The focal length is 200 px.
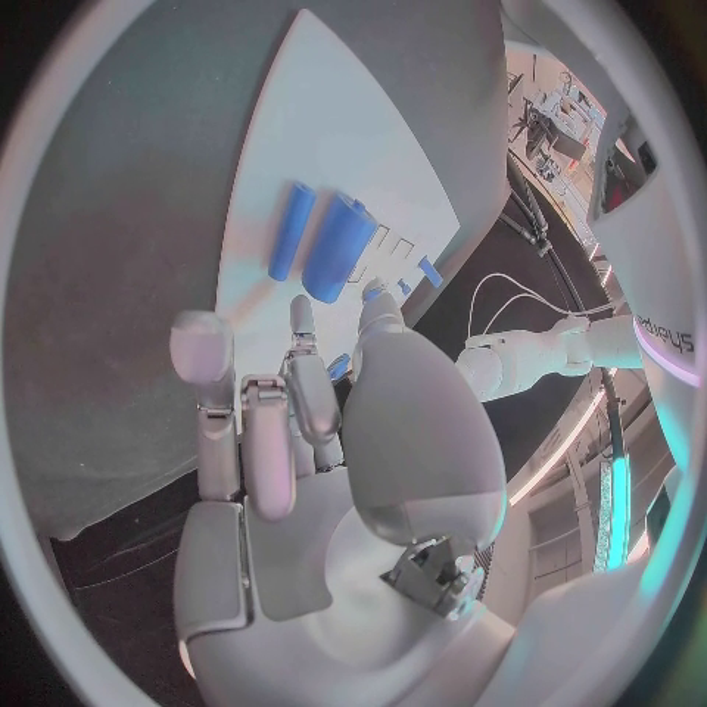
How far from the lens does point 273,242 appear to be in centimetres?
11.5

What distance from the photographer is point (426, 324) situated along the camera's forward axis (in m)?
0.833

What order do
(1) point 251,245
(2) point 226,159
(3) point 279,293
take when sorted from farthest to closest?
1. (3) point 279,293
2. (1) point 251,245
3. (2) point 226,159

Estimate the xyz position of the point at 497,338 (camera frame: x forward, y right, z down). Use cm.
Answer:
(37.1, 33.8, -2.7)

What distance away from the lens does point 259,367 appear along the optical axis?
213 mm

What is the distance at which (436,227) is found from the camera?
0.856 ft

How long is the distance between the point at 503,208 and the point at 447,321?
0.450 metres

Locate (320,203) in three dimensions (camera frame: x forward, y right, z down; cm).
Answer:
(11.7, -1.8, -7.9)

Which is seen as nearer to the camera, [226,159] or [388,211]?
[226,159]

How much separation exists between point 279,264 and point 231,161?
0.056 m

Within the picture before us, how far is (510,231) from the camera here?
554 mm

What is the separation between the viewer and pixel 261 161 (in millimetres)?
75

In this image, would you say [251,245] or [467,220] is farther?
[467,220]

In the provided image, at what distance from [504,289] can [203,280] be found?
881 millimetres

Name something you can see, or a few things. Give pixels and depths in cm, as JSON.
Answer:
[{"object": "fatter cylinder", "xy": [338, 248], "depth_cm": 12.4}]

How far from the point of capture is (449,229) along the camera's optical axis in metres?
0.300

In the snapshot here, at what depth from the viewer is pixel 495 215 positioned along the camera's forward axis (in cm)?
49.9
